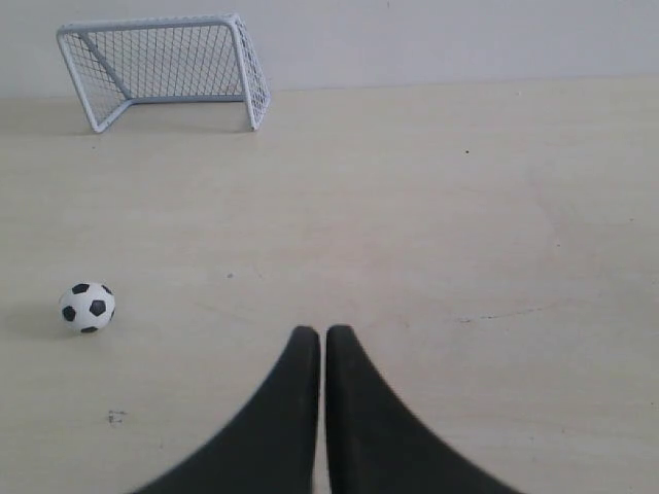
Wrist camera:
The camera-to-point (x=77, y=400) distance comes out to 31.1 cm.
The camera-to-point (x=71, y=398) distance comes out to 31.3 cm.
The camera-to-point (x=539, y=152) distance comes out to 51.0 cm.
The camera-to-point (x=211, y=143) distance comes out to 58.6 cm.
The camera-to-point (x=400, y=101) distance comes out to 64.0 cm.
